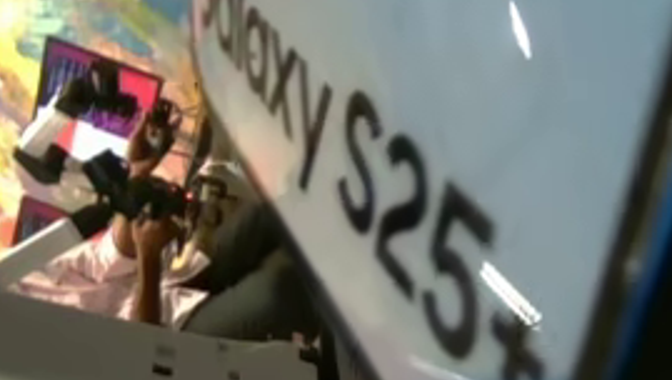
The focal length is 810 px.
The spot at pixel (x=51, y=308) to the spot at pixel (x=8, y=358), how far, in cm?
3.0 cm.
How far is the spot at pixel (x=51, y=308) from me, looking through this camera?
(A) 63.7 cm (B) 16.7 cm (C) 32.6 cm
(C) 32.6 cm
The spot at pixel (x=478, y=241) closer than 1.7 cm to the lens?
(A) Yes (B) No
(B) No
